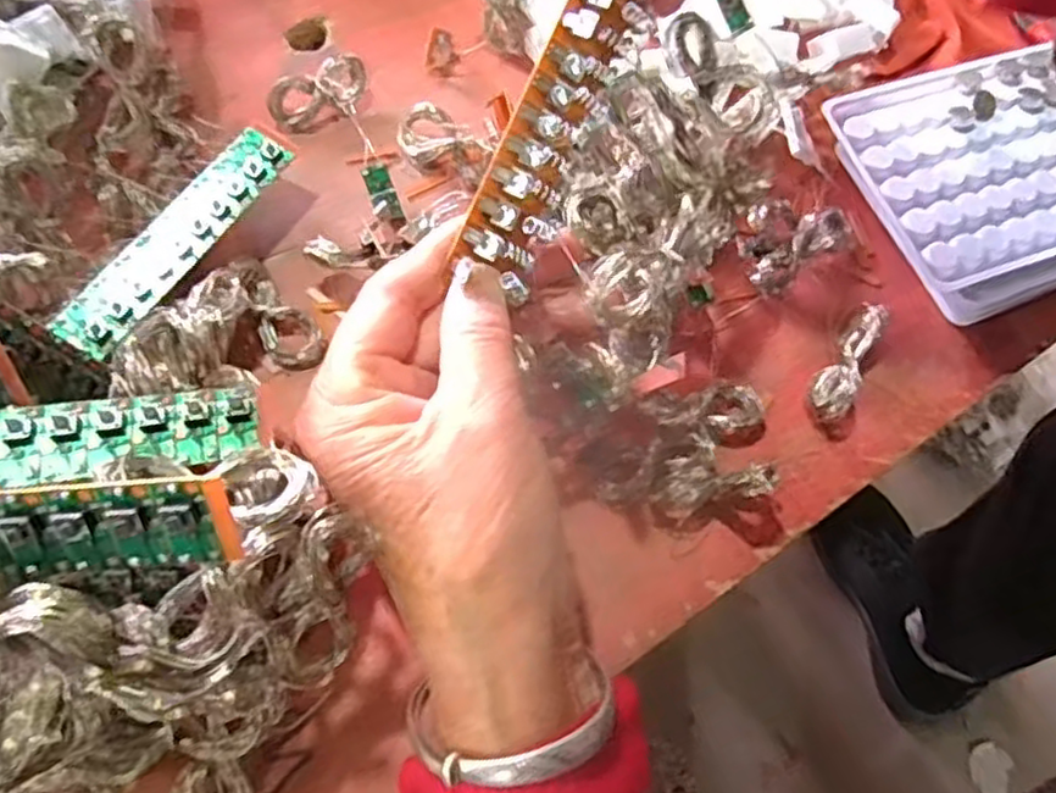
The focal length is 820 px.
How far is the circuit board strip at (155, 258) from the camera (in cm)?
29.8
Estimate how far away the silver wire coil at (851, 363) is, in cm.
30.3
